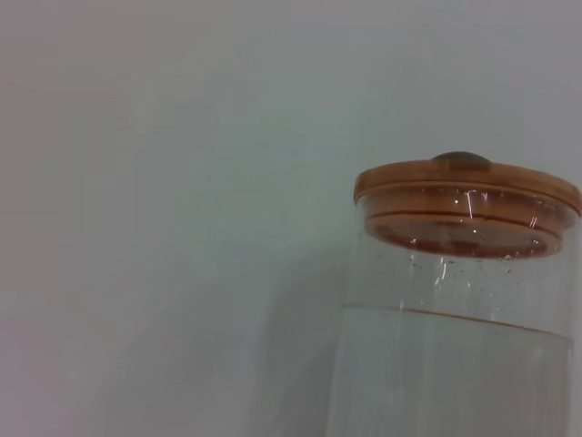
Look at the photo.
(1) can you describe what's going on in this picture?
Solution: a clear container with a round brown lid stands on the right, cut off by the bottom of the frame. it looks like there's clear liquid inside, with small droplets above the liquid line. the rest of the view is a plain pale background with a soft shadow.
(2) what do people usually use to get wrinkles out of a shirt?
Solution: a clothes iron
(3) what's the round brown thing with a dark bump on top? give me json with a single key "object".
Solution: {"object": "a lid"}
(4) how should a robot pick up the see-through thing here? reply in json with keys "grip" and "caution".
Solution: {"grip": "hold it gently around the sides of the body", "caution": "keep it upright and don't lift it by the top, which might come off"}
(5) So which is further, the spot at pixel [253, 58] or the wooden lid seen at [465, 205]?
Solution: The spot at pixel [253, 58].
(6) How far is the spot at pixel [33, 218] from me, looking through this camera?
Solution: 449 mm, roughly.
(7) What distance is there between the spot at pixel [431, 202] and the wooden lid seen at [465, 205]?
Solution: Approximately 19 mm.
